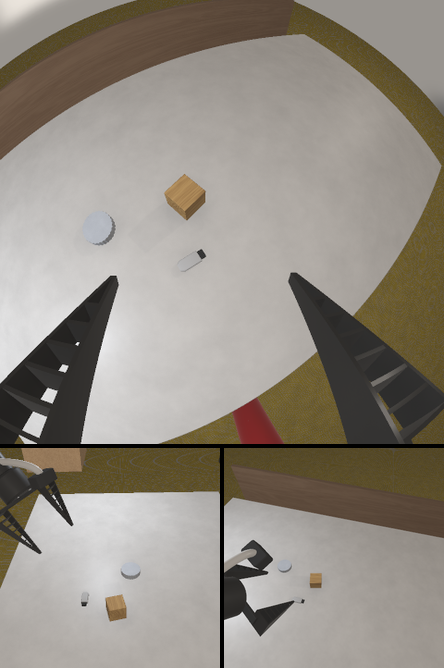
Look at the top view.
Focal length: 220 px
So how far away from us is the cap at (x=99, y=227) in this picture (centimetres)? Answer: 31.6 centimetres
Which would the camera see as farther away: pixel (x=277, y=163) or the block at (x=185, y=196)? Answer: Pixel (x=277, y=163)
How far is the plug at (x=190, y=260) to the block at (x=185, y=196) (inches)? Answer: 3.7 inches
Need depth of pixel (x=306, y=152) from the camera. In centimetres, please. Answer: 41.9 centimetres
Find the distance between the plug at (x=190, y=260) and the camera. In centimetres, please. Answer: 32.2 centimetres
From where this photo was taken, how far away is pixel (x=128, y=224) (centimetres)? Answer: 33.8 centimetres
